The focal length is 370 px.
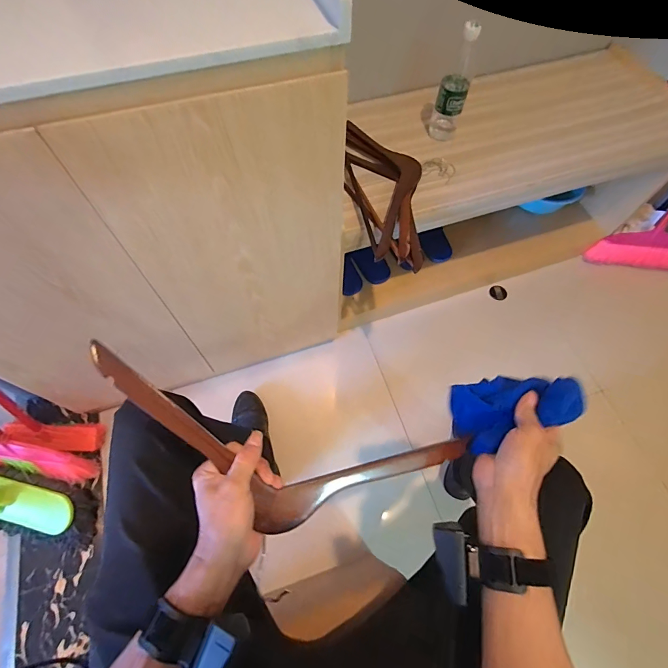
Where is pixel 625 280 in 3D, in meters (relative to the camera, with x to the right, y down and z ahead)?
(1.059, -0.196, 1.352)

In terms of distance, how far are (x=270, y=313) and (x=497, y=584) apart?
26.64 inches

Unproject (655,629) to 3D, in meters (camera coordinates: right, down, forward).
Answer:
(0.907, 0.834, 1.052)

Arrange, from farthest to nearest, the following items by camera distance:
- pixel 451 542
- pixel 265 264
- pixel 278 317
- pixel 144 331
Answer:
pixel 278 317 → pixel 144 331 → pixel 265 264 → pixel 451 542

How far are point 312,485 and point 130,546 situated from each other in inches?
8.89

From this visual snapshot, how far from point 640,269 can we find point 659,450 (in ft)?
2.07

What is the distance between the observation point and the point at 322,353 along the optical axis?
112.1 cm

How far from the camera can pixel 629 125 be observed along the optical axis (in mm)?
920

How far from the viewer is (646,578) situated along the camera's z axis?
112.9cm

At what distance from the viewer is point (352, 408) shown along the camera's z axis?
1.06 meters

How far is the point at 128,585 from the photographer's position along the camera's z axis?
1.352 feet

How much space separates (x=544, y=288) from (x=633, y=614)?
1038mm

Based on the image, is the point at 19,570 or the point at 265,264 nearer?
the point at 265,264

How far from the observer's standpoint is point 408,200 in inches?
31.01

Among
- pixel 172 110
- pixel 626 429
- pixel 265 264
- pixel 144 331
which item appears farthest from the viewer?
pixel 626 429

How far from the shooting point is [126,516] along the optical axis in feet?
1.47

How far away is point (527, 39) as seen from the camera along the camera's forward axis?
3.419 feet

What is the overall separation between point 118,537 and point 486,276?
1.21 metres

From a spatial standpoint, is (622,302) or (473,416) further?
(622,302)

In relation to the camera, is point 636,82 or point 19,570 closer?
point 19,570

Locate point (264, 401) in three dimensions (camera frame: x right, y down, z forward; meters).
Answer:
(-0.197, 0.191, 1.053)

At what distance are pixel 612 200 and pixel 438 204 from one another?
82.2cm

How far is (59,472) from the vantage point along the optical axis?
0.92 meters
